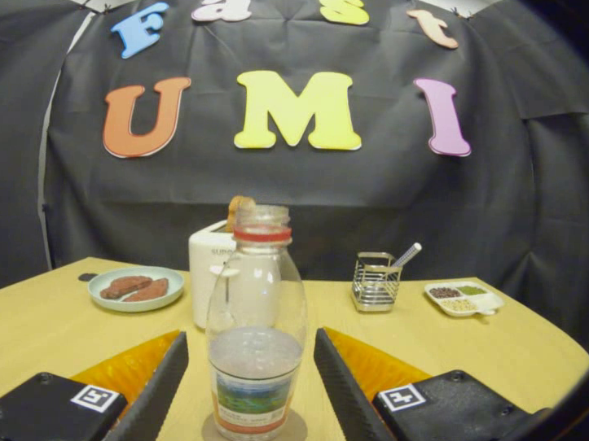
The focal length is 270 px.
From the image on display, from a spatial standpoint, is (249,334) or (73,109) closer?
(249,334)

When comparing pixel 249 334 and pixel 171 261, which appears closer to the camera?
pixel 249 334

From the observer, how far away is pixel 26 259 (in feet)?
1.91

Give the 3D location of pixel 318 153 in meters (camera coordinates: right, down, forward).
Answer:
(0.066, -0.200, 0.677)

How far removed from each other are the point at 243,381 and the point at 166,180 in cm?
69.5

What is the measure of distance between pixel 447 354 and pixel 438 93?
2.644ft

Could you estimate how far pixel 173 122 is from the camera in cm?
68.5

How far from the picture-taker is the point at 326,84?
680 millimetres

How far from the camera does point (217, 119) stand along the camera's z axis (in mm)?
682

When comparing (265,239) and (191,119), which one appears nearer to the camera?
(265,239)

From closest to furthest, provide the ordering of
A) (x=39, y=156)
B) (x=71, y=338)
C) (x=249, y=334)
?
(x=249, y=334) < (x=71, y=338) < (x=39, y=156)

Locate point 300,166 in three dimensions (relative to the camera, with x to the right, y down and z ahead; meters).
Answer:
(0.018, -0.160, 0.678)

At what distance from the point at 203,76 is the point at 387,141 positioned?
1.934 feet

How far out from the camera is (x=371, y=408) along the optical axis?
0.229 feet

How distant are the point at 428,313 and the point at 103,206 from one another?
0.93 m

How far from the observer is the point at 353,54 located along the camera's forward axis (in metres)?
0.68

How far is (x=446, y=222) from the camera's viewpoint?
0.68 m

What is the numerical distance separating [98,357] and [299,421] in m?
0.28

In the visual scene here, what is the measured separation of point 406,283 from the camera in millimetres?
557

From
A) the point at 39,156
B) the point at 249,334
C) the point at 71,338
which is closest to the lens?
the point at 249,334

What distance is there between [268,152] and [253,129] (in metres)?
0.09

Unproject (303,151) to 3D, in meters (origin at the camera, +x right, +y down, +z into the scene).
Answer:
(0.028, -0.206, 0.678)

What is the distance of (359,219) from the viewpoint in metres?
0.68
